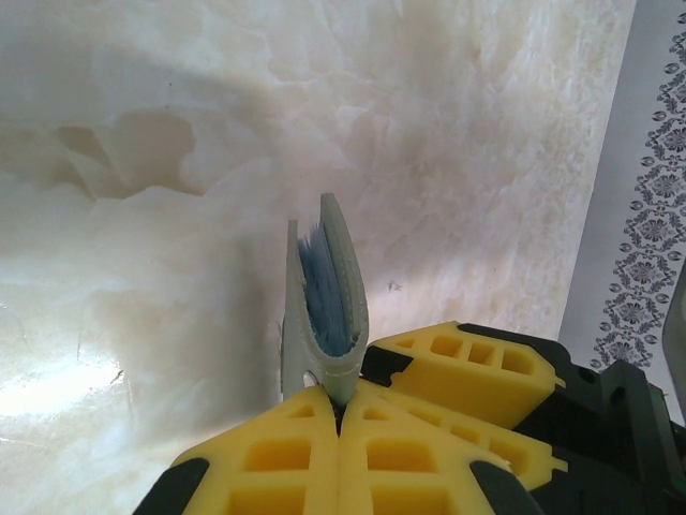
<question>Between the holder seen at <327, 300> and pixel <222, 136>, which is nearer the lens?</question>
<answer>holder seen at <327, 300></answer>
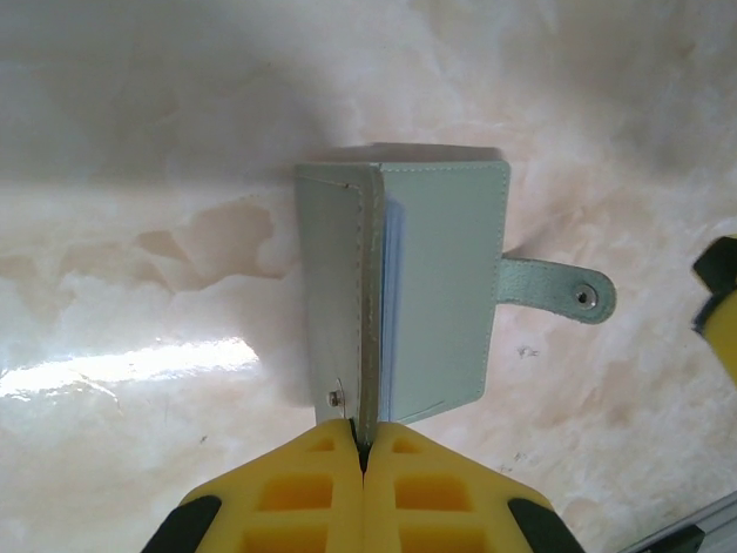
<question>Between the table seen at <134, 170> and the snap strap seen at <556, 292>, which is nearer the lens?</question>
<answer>table</answer>
